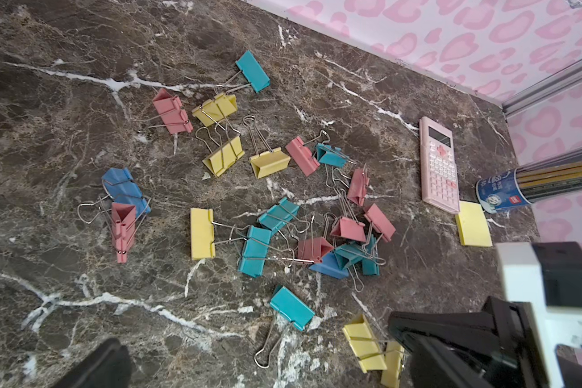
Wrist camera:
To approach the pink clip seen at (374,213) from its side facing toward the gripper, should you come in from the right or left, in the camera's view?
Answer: left
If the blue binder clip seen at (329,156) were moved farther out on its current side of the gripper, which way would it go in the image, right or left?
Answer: right
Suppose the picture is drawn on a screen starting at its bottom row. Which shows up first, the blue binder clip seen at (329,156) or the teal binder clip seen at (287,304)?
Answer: the teal binder clip
